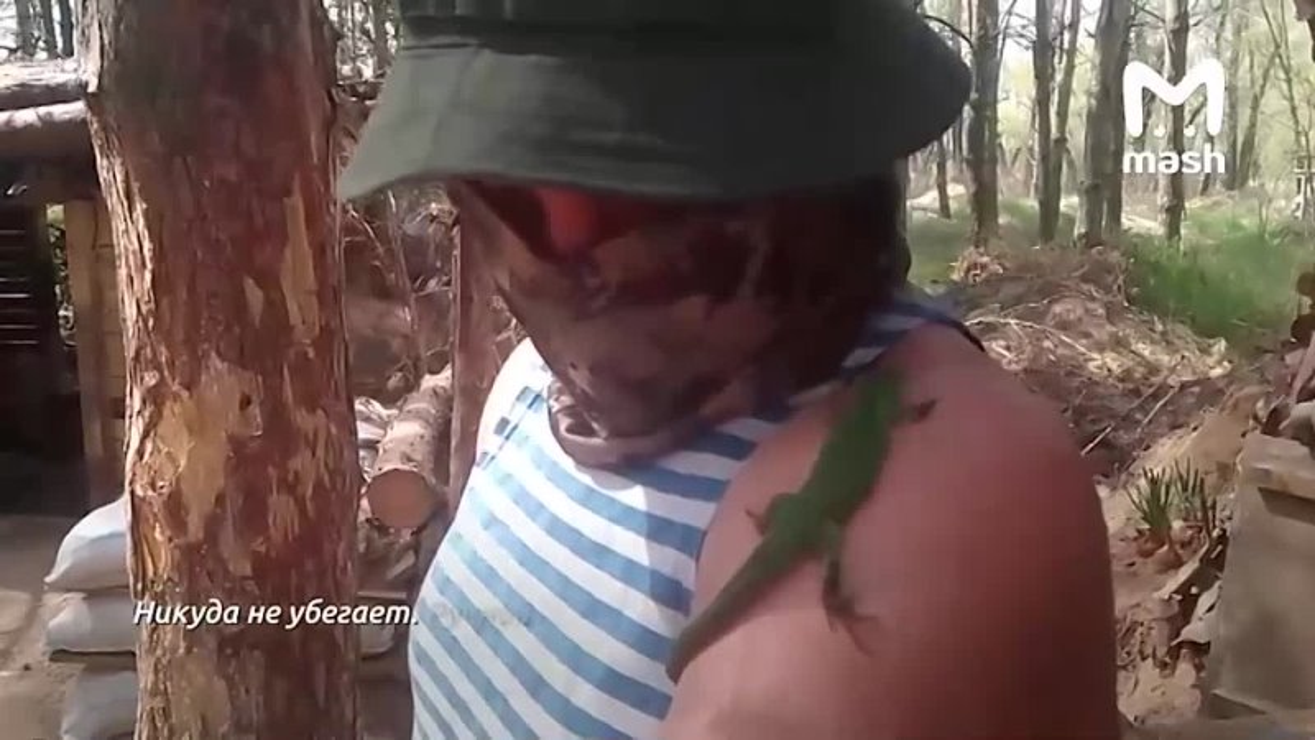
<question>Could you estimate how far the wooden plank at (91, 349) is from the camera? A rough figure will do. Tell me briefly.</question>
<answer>It's 4.7m away.</answer>
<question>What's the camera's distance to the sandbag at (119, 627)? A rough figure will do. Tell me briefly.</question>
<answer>Roughly 3.8m from the viewpoint.</answer>
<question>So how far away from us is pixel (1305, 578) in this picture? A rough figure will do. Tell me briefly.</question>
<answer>It's roughly 3.4m from the lens.</answer>
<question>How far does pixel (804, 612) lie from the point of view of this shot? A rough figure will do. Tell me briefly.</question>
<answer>About 1.8m.</answer>
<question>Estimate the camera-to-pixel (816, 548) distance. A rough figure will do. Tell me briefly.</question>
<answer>I'd say 1.8m.</answer>
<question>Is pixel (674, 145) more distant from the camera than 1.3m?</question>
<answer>Yes.</answer>
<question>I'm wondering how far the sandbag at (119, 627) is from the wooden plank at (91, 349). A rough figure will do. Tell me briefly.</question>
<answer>Best guess: 1.0m.</answer>
